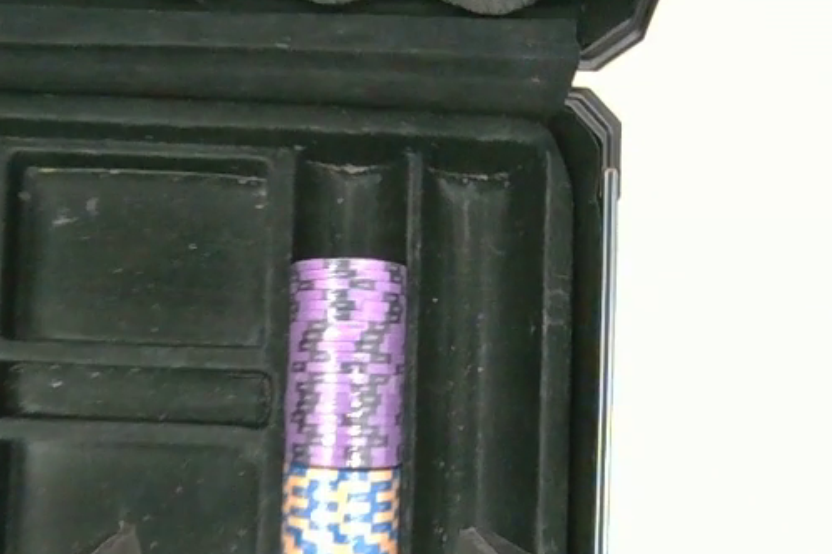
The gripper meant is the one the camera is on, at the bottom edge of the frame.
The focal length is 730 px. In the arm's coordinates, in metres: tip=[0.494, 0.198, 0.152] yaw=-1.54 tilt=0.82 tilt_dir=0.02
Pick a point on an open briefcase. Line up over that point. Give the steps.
Open briefcase: at (124, 254)
Going straight down, the gripper lands at: (298, 496)
Error right in the picture ≈ -0.063 m
Error up in the picture ≈ 0.087 m
Picture right, in the arm's axes = (cos(yaw), sin(yaw)) = (cos(-1.54), sin(-1.54)) = (0.031, -1.000)
Picture up, in the arm's axes = (-sin(yaw), cos(yaw)) = (1.000, 0.031)
Move = error right × picture right + error up × picture up = -0.063 × (0.031, -1.000) + 0.087 × (1.000, 0.031) = (0.085, 0.066) m
New position = tip + move = (0.494, 0.198) + (0.085, 0.066) = (0.579, 0.264) m
Distance to move = √(0.085² + 0.066²) = 0.108 m
Lined up already (within 0.02 m)? 0.108 ≥ 0.02, so no
